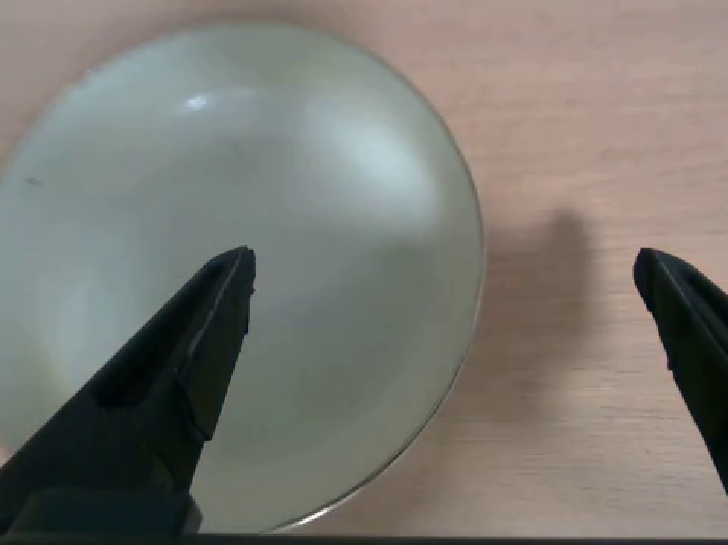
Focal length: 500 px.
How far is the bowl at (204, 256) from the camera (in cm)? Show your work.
Real span ≈ 16.9 cm
Edge pixels: (3, 172), (461, 364)
Span in the image = √((461 - 3)² + (364 - 172)²) = 497 px
Distance = focal length × real span / span in the image = 500 × 16.9 / 497 = 17.0 cm
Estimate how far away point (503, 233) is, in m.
0.166
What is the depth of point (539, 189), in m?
0.169
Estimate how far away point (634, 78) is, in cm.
17.9
